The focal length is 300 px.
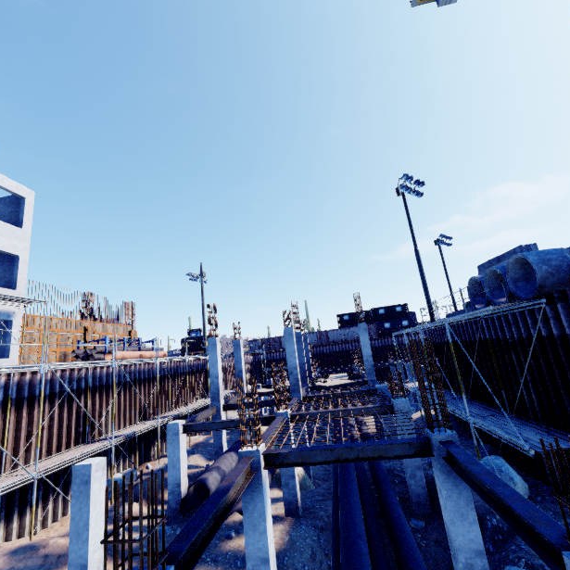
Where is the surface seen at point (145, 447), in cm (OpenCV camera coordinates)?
(-923, 1080, 1991)

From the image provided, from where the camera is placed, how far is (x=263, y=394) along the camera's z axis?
23.1 meters

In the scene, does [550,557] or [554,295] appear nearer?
[550,557]

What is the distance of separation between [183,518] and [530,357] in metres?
14.6

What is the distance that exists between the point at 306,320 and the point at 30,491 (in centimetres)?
5086

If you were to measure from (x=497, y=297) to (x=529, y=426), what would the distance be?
5227 mm

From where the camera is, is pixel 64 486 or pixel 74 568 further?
pixel 64 486

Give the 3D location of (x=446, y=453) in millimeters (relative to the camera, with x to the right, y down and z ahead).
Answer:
(3941, 4122, 7273)

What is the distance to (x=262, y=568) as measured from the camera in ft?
24.3

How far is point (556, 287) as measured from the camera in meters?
9.90

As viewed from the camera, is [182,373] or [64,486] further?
[182,373]

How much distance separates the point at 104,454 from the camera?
16603 mm

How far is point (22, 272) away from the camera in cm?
1849

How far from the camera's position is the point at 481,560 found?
674cm

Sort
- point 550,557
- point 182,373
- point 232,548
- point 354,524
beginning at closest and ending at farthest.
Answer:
point 550,557 < point 354,524 < point 232,548 < point 182,373

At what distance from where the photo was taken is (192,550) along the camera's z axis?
4724 millimetres

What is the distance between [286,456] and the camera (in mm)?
8094

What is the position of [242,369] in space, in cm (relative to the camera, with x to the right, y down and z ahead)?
(-334, 666, 2348)

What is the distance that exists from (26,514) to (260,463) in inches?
459

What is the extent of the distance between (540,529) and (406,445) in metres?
4.07

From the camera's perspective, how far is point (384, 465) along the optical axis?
14.5 metres

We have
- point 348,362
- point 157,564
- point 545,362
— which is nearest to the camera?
point 157,564

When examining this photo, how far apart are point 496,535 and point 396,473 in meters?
5.28
